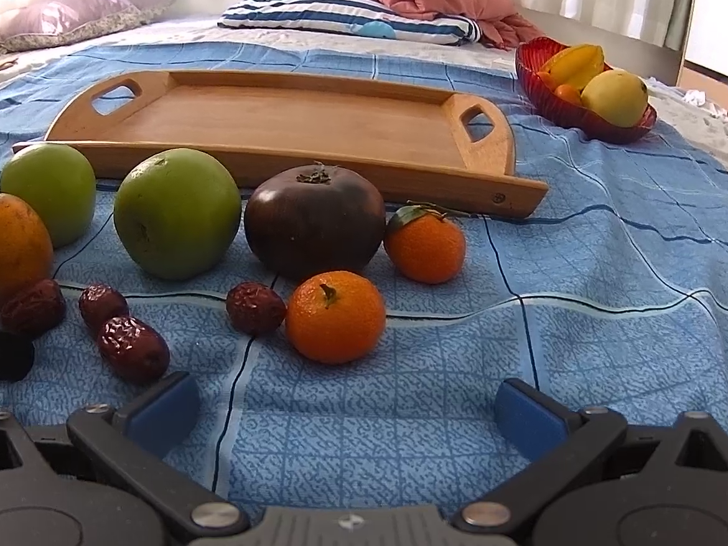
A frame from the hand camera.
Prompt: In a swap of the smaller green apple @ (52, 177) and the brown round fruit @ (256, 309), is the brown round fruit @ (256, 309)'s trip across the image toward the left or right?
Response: left

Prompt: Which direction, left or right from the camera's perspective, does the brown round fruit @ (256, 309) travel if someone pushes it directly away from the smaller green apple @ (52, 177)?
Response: right

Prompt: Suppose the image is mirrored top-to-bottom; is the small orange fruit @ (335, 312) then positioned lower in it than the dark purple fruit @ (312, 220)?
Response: no

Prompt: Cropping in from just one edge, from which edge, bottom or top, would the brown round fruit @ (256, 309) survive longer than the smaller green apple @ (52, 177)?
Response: top

